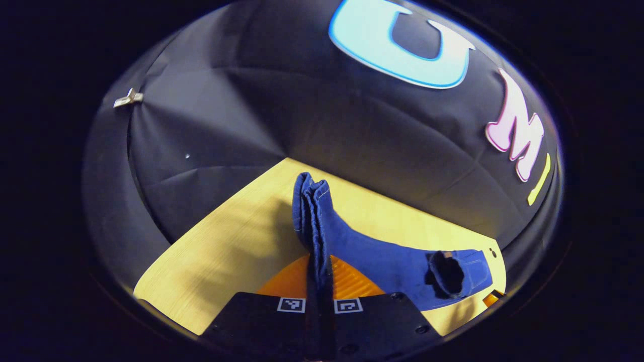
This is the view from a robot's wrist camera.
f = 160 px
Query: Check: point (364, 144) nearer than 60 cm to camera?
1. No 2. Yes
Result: 2.
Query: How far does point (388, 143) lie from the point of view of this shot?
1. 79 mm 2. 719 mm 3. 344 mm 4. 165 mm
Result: 3.
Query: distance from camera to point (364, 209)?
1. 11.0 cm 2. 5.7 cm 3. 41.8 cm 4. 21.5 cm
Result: 3.
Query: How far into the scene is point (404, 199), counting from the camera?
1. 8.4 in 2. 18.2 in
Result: 2.
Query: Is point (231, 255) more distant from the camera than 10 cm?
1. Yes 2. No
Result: 1.
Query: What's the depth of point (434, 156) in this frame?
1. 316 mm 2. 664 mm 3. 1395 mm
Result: 1.
